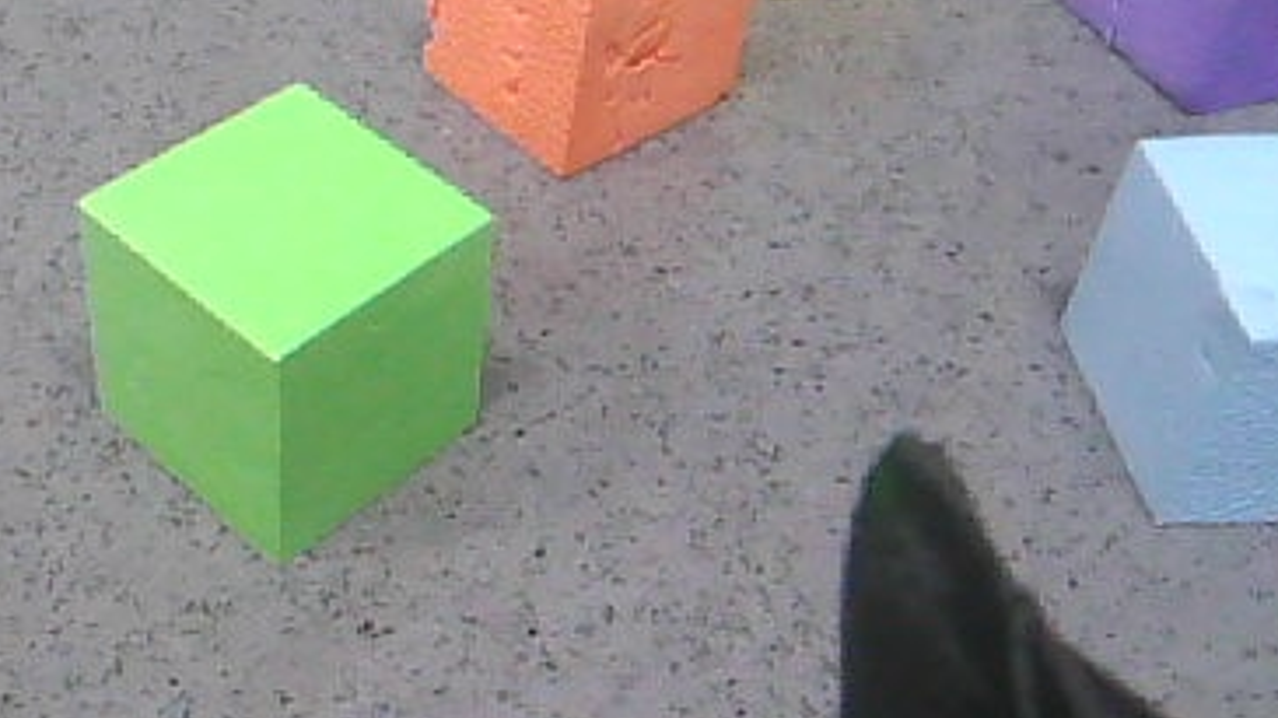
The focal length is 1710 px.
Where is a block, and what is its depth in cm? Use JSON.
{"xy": [281, 274], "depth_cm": 33.0}
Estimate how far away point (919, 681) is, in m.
0.104
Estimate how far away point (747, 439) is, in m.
0.387
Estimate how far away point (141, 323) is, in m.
0.346
